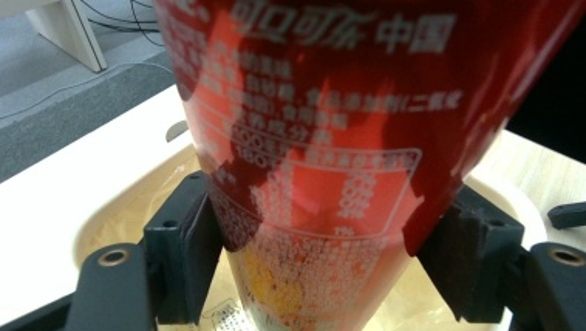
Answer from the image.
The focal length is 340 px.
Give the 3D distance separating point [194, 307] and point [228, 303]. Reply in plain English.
Roughly 19.7 cm.

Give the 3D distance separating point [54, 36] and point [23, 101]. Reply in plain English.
Roughly 40.7 cm.

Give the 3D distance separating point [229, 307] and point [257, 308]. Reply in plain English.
Roughly 18.0 cm.

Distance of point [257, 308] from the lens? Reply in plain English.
Roughly 9.1 cm.

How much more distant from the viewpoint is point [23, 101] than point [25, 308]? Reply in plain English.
Estimated 111.4 cm.

